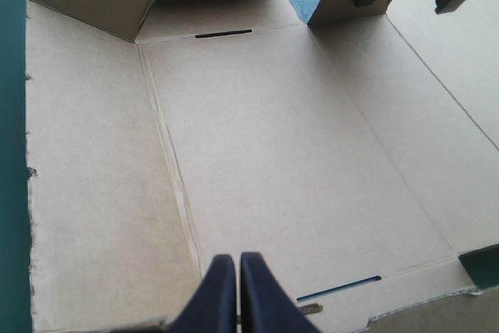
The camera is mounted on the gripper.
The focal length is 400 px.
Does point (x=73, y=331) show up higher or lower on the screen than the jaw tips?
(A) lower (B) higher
A
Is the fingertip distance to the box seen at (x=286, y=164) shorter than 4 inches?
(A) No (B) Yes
A
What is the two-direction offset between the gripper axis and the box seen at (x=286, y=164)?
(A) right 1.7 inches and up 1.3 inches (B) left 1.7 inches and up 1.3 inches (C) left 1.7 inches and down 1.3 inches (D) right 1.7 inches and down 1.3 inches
D
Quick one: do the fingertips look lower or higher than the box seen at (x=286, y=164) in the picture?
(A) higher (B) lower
B
